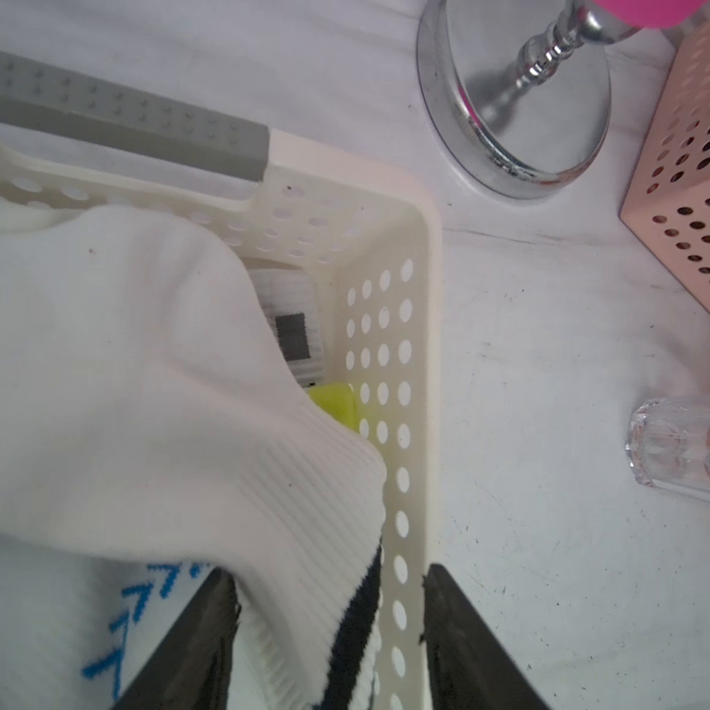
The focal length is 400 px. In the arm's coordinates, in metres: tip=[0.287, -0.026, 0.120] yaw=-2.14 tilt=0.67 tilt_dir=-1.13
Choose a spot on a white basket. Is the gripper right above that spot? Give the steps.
White basket: at (423, 246)
Going straight down, the gripper lands at: (232, 487)
Offset right in the image ≈ 0.052 m
Offset up in the image ≈ 0.091 m
Image right, in the arm's axes = (cos(yaw), sin(yaw)) = (cos(-2.14), sin(-2.14)) = (-0.539, -0.842)
Image up, in the arm's axes = (-sin(yaw), cos(yaw)) = (0.842, -0.539)
Move = offset right * image right + offset up * image up = 0.052 * (-0.539, -0.842) + 0.091 * (0.842, -0.539) = (0.049, -0.093) m
Target = tip + move = (0.287, -0.026) + (0.049, -0.093) = (0.336, -0.119) m
Length of the move = sqrt(0.049^2 + (-0.093)^2) = 0.105 m
Lined up (within 0.02 m)? 0.105 >= 0.02, so no
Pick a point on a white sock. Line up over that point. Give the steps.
White sock: at (65, 380)
Going straight down, the gripper lands at: (232, 487)
Offset right in the image ≈ -0.057 m
Offset up in the image ≈ 0.046 m
Image right, in the arm's axes = (cos(yaw), sin(yaw)) = (cos(-2.14), sin(-2.14)) = (-0.539, -0.842)
Image up, in the arm's axes = (-sin(yaw), cos(yaw)) = (0.842, -0.539)
Move = offset right * image right + offset up * image up = -0.057 * (-0.539, -0.842) + 0.046 * (0.842, -0.539) = (0.069, 0.023) m
Target = tip + move = (0.287, -0.026) + (0.069, 0.023) = (0.356, -0.003) m
Length of the move = sqrt(0.069^2 + 0.023^2) = 0.073 m
Lined up already (within 0.02 m)? 0.073 >= 0.02, so no
